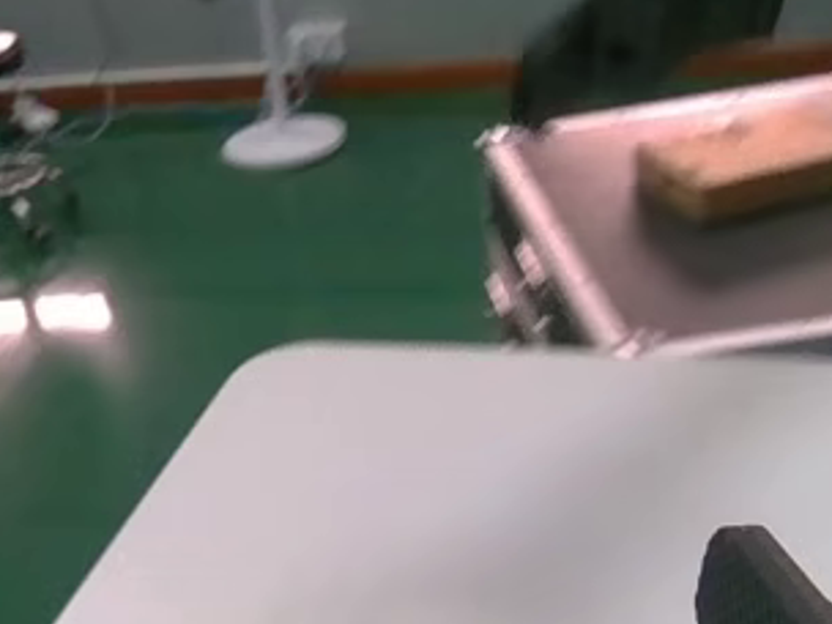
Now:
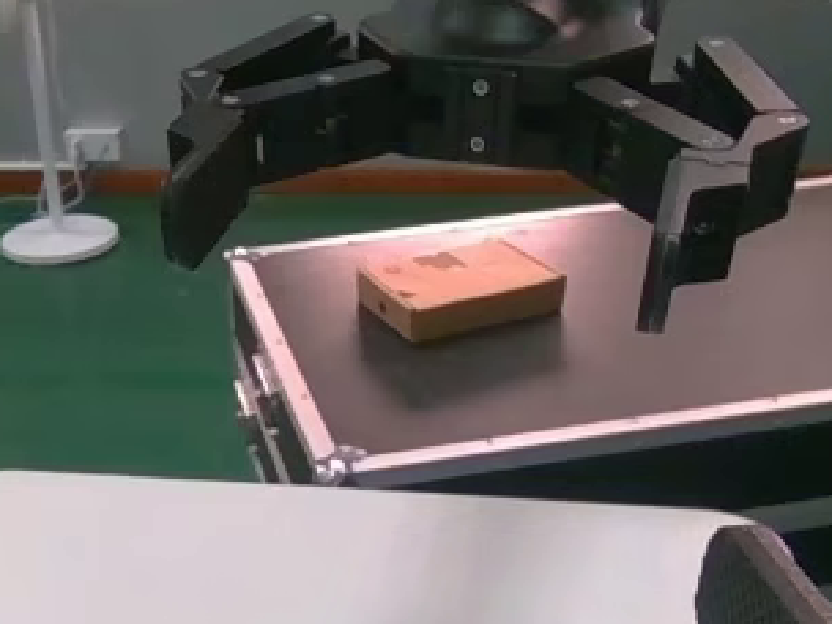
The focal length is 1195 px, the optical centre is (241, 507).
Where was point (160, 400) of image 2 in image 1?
[393, 303]
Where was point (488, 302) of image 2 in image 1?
[784, 178]
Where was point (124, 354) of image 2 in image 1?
[353, 259]
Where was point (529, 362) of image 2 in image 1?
out of view
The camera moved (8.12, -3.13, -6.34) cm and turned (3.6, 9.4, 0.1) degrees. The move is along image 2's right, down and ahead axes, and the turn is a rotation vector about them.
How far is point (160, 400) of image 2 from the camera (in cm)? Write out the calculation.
In image 1: (393, 303)
Lens distortion: small
With the camera's turn undone = (393, 303) rotated by (-3.6, -9.4, -0.1) degrees = (195, 381)
Shift in x = 195 - 160 = 35 px
Pixels from centre = 195 - 241 = -46 px
Depth = (focal length * move right - pixels from centre * move ahead) / shift = (1195 * 8.12 - (-46) * (-6.34)) / 35 = (9703.4 - 291.64) / 35 = 9411.76 / 35 = 268.9 cm
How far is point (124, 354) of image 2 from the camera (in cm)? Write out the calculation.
In image 1: (353, 259)
Lens distortion: small
With the camera's turn undone = (353, 259) rotated by (-3.6, -9.4, -0.1) degrees = (156, 337)
Shift in x = 156 - 124 = 32 px
Pixels from centre = 156 - 241 = -85 px
Depth = (focal length * move right - pixels from centre * move ahead) / shift = (1195 * 8.12 - (-85) * (-6.34)) / 32 = (9703.4 - 538.9) / 32 = 9164.5 / 32 = 286.4 cm
